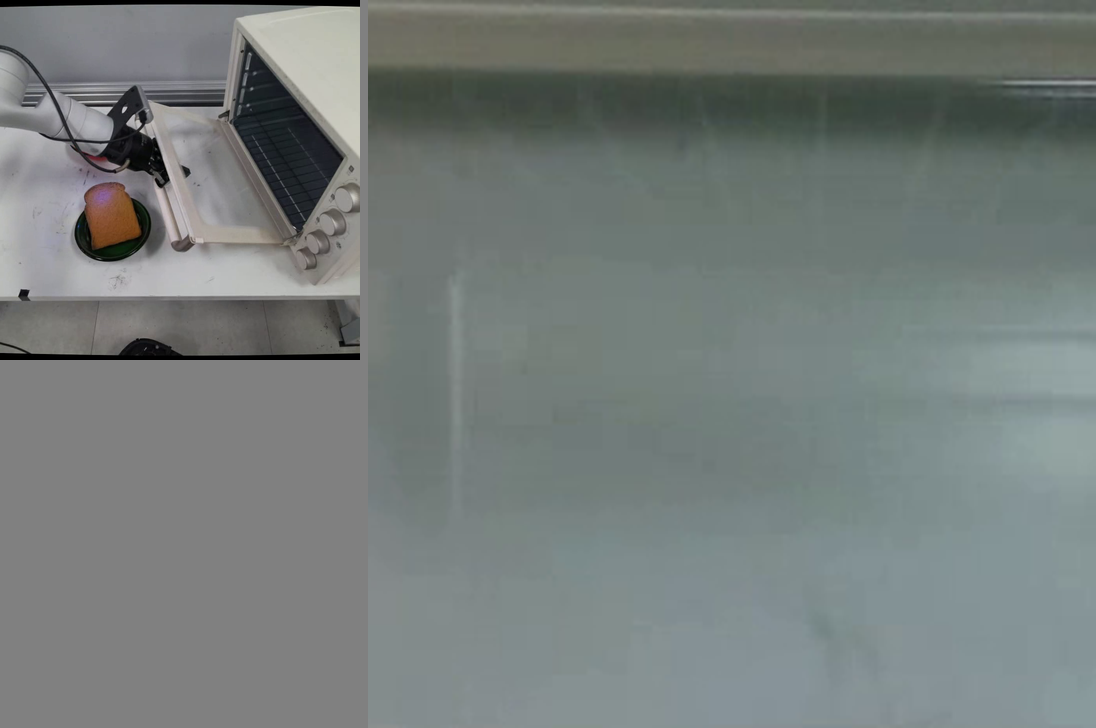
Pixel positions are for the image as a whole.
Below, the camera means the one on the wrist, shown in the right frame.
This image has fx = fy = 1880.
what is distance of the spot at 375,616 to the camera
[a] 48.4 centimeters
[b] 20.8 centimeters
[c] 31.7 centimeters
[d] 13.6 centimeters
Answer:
[c] 31.7 centimeters
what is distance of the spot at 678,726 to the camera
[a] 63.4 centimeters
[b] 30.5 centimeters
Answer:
[b] 30.5 centimeters
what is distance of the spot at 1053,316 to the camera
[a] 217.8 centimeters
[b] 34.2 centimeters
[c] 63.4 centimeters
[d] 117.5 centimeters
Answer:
[b] 34.2 centimeters
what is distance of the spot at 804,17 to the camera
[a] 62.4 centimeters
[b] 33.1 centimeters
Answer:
[b] 33.1 centimeters
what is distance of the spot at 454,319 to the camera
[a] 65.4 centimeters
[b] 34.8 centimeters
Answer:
[b] 34.8 centimeters
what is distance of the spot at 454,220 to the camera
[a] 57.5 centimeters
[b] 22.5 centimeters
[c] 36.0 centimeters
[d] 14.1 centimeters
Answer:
[c] 36.0 centimeters
